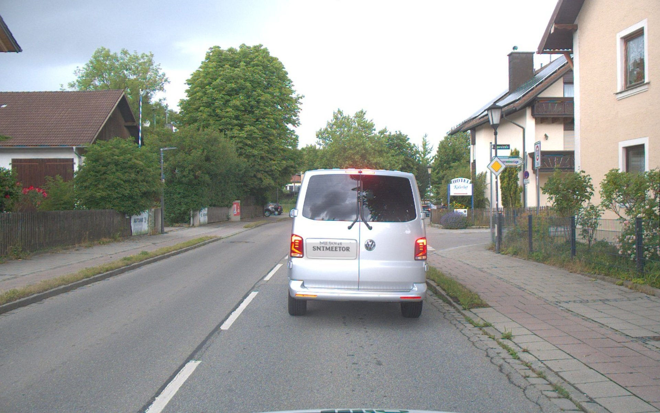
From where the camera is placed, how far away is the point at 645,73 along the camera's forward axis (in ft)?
46.2

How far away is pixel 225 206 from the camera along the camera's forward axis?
41165mm

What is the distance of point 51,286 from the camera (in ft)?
30.4

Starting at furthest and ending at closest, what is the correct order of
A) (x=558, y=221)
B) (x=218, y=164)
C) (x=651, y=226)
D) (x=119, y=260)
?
(x=218, y=164) > (x=558, y=221) > (x=119, y=260) > (x=651, y=226)

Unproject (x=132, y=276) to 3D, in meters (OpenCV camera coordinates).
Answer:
(-4.24, 1.46, 11.57)

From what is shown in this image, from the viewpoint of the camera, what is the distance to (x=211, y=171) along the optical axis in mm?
33130

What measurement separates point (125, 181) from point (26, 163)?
1857 centimetres

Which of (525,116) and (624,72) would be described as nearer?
(624,72)

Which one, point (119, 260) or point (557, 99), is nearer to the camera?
point (119, 260)

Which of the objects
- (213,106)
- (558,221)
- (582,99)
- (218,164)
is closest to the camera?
(558,221)

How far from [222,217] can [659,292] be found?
34274 mm

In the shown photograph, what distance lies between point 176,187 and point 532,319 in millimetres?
27902

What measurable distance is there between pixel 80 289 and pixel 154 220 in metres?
16.0

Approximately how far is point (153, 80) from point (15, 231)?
3192 centimetres

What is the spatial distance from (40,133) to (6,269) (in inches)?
1065

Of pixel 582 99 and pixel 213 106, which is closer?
pixel 582 99

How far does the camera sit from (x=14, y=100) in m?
39.1

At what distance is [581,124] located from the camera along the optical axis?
1702 centimetres

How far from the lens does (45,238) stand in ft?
49.1

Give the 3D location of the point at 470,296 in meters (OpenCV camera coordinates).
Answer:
(2.18, 1.42, 8.94)

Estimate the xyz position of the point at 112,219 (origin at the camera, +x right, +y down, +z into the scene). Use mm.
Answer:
(-7951, 551, 19849)

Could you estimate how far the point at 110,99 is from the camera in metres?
38.9

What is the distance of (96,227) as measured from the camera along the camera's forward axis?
60.3 ft
